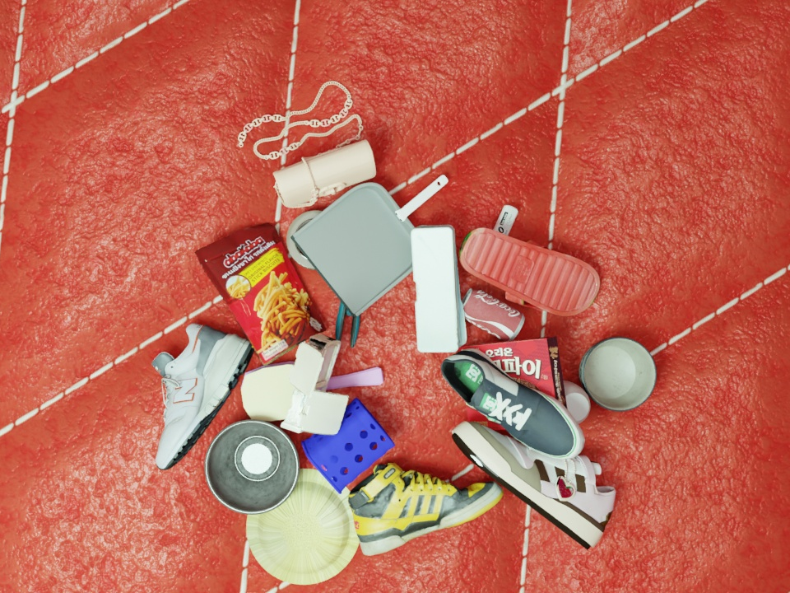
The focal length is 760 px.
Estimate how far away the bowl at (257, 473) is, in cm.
118.3
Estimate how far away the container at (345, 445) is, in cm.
117.4
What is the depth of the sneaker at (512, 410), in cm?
110.6
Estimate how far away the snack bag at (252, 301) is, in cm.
119.3
